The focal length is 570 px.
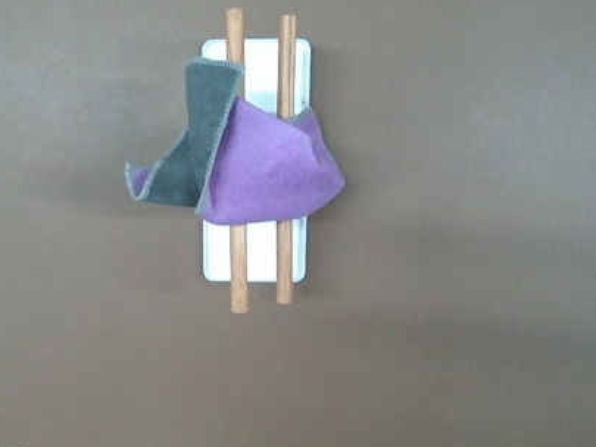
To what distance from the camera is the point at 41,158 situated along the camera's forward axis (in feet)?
1.875

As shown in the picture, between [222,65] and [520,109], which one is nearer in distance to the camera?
[222,65]

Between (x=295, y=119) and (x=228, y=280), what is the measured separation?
0.631 feet

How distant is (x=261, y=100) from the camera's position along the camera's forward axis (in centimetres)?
56.1

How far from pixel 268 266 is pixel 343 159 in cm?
13.3

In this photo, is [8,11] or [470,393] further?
[470,393]

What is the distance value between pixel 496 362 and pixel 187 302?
1.115 feet

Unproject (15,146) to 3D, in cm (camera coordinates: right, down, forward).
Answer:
(-29.2, -8.1, 56.8)

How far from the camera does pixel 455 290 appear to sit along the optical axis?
2.031 ft

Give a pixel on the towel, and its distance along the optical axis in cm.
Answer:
(267, 172), 44.6 cm

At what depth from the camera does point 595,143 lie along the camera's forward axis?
2.010 feet

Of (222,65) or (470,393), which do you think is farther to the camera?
(470,393)

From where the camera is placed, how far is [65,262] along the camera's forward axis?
0.585m

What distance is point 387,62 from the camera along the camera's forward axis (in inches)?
23.19

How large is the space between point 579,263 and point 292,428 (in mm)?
350

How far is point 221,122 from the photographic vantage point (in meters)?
0.429

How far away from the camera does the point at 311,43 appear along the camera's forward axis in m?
0.582

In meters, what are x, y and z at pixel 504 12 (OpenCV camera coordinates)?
(0.196, -0.202, 0.592)
